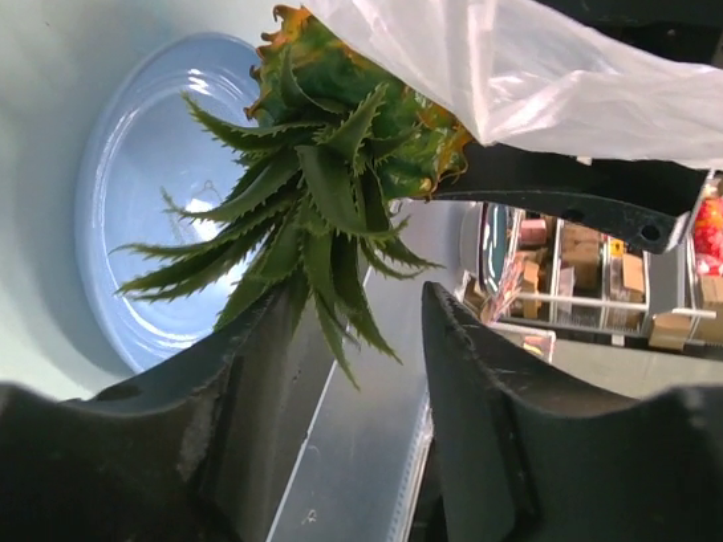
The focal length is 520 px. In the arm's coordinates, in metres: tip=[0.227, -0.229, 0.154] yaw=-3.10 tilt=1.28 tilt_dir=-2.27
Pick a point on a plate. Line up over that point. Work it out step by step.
Plate: pixel (147, 149)
Spot straight below the gripper: (22, 251)
Error right in the picture ≈ 0.064 m
Error up in the picture ≈ 0.043 m
Picture right, in the arm's axes = (cos(yaw), sin(yaw)) = (cos(-3.10), sin(-3.10)) = (-0.999, -0.042)
Picture up, in the arm's axes = (-sin(yaw), cos(yaw)) = (0.042, -0.999)
Move = error right · picture right + error up · picture up = 0.064 · (-0.999, -0.042) + 0.043 · (0.042, -0.999) = (-0.062, -0.046) m
Target = tip + move = (0.227, -0.229) + (-0.062, -0.046) = (0.165, -0.275) m
Length of the move = √((-0.062)² + (-0.046)²) = 0.077 m
Lined up to begin with (within 0.02 m)? 0.077 ≥ 0.02, so no
